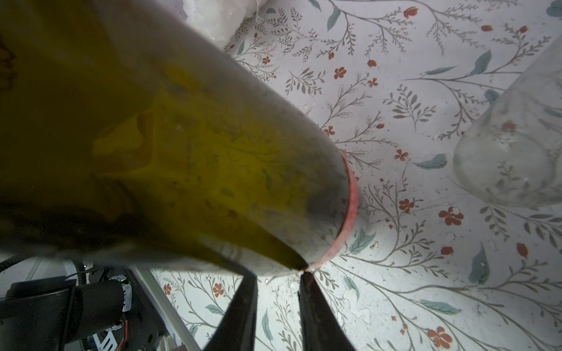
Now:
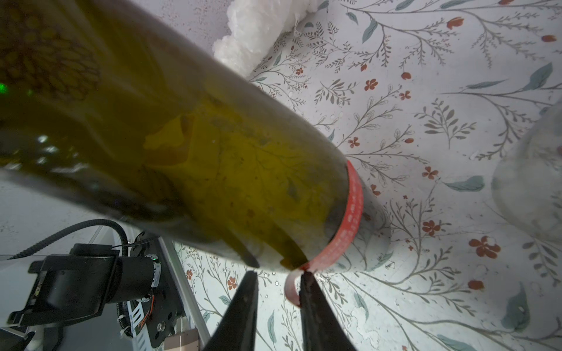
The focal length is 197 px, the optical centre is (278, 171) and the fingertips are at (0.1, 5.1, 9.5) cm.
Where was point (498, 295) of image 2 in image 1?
[465, 256]
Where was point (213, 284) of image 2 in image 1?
[197, 294]
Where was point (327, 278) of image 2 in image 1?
[317, 268]
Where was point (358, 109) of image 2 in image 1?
[330, 97]
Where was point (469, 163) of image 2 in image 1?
[433, 143]
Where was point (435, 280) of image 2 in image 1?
[414, 252]
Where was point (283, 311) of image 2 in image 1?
[276, 307]
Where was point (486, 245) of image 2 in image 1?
[452, 214]
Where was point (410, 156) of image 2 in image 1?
[382, 140]
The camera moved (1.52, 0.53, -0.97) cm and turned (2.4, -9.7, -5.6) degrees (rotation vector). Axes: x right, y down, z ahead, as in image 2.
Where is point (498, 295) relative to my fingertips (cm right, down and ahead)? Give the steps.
Match in image 1: (465, 256)
Lens distortion: small
Corrected for the turn = (465, 256) rotated by (-2.4, 9.7, 5.6) degrees = (535, 309)
Shift in x = 535 − 498 = 37 px
Pixels from centre = 535 − 278 = 257 px
Depth = (focal length × move right − pixels from centre × move ahead) ÷ shift = (197 × 1.52 − 257 × (-0.97)) ÷ 37 = (299.44 − (-249.29)) ÷ 37 = 548.73 ÷ 37 = 14.8 cm
Right of the camera ≈ 16.6 cm
Down from the camera ≈ 8.7 cm
Offset = (right, down, depth) − fingertips = (16.6, 8.7, 14.8) − (0.1, 5.1, 9.5) = (16.5, 3.6, 5.3) cm
Would the fingertips close on that exact spot? no
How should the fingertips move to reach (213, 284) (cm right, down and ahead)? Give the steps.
Match in image 1: (197, 294)
Lens distortion: small
Corrected for the turn = (197, 294) rotated by (-2.4, 9.7, 5.6) degrees = (221, 291)
Shift in x = 221 − 213 = 8 px, too small to triangulate
Depth ≈ 29.1 cm
Right of the camera ≈ -9.6 cm
Down from the camera ≈ 15.5 cm
Offset = (right, down, depth) − fingertips = (-9.6, 15.5, 29.1) − (0.1, 5.1, 9.5) = (-9.7, 10.4, 19.6) cm
Would the fingertips close on that exact spot? no
